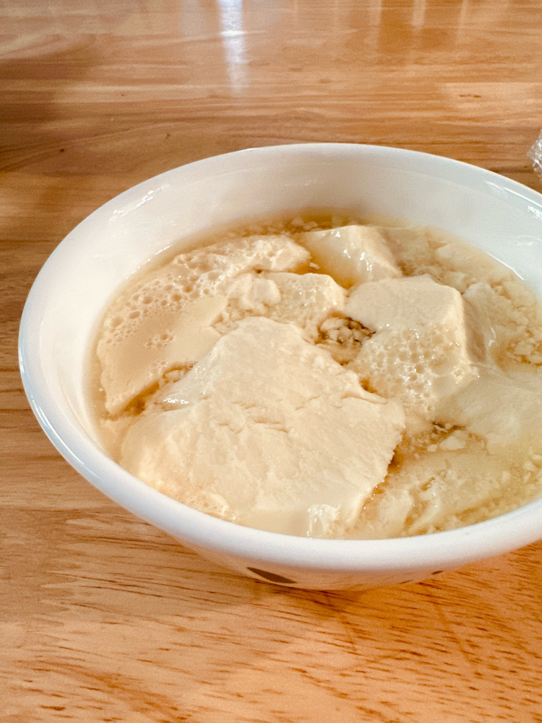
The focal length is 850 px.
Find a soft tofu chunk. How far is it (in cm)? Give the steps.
Position in the image: (268, 434)
Edge pixels: (133, 426), (396, 443)
Size in pixels = √((396 − 133)² + (443 − 426)²) = 264 px
Physical size ≈ 6.0 cm
Distance = focal length × physical size / size in pixels = 850 × 6.0 / 264 = 19.3 cm
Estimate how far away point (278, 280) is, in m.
0.234
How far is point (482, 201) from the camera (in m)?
0.234
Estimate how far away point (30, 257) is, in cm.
26.8
